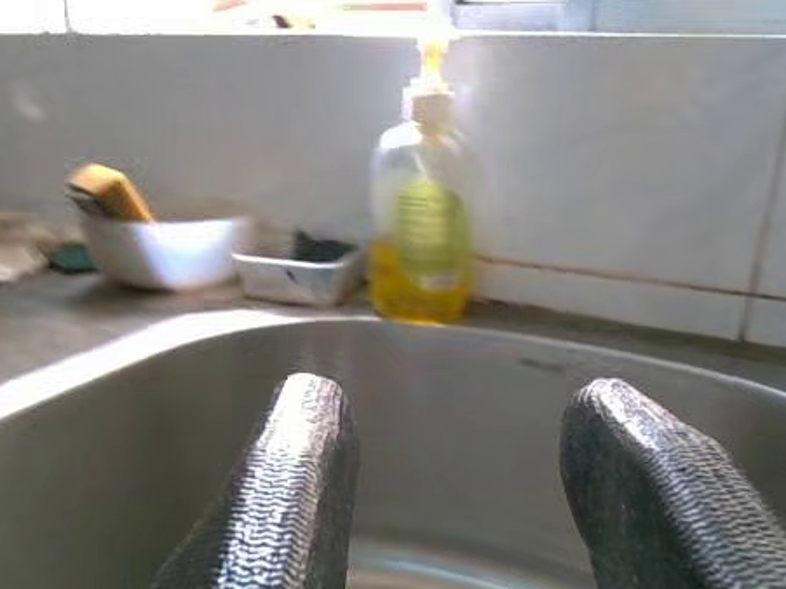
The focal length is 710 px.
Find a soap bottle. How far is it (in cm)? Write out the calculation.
Location: (424, 169)
Edge pixels: (420, 321), (425, 37)
Apparent span = sqrt((425 - 420)^2 + (321 - 37)^2) = 284 px
Physical span ≈ 18.7 cm
Depth = focal length * physical span / apparent span = 710 * 18.7 / 284 = 46.8 cm
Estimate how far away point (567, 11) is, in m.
0.517
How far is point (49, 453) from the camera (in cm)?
36.2
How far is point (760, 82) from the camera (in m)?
0.429
